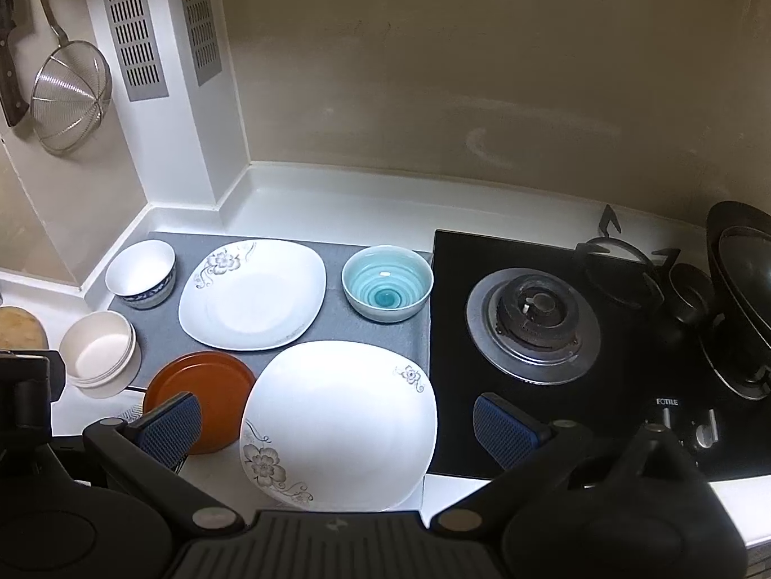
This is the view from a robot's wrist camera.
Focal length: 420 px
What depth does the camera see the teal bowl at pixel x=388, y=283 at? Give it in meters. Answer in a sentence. The camera is 0.601 m from the teal bowl at pixel x=388, y=283.
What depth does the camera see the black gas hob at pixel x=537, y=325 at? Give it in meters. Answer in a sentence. The camera is 0.500 m from the black gas hob at pixel x=537, y=325.
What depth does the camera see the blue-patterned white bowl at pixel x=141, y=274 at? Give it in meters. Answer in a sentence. The camera is 0.591 m from the blue-patterned white bowl at pixel x=141, y=274.
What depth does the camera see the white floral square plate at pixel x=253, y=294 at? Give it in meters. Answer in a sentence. The camera is 0.605 m from the white floral square plate at pixel x=253, y=294.
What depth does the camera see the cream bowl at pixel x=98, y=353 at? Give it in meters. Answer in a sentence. The camera is 0.540 m from the cream bowl at pixel x=98, y=353.
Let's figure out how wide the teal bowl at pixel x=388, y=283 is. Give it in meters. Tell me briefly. Around 0.123 m across.
